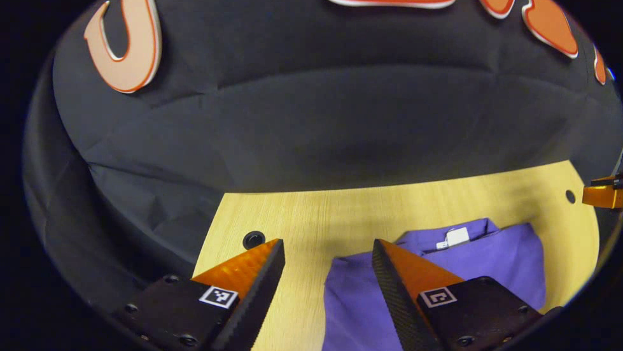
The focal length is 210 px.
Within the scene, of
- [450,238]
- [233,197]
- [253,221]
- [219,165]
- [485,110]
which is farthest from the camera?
[233,197]

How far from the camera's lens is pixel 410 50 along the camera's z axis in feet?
0.533

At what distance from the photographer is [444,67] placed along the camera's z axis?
173 millimetres

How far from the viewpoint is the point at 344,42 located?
16.7cm

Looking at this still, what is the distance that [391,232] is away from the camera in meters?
0.355

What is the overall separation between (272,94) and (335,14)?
5.28 inches

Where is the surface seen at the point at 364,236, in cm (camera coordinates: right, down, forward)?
(9.9, 13.4, 36.6)

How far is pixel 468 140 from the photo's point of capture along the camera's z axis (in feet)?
0.879

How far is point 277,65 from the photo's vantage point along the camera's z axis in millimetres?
198

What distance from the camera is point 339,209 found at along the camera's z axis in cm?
42.4

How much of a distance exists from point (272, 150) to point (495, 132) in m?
0.398

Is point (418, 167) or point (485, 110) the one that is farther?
point (418, 167)

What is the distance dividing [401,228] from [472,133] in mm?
238

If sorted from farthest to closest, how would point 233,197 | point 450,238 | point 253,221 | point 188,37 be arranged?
point 233,197 > point 253,221 > point 450,238 > point 188,37

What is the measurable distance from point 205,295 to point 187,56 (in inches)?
10.94

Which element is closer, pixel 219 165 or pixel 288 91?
pixel 288 91

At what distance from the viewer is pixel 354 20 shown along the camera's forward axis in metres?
0.142

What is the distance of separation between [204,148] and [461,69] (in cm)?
42.3

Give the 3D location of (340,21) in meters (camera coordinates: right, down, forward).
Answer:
(0.026, -0.173, 0.145)

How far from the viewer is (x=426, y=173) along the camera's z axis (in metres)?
0.369

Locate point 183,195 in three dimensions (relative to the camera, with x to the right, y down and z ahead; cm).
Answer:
(-37.8, 7.2, 51.5)

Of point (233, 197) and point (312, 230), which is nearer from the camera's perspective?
point (312, 230)

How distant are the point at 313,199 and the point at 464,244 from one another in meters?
0.341
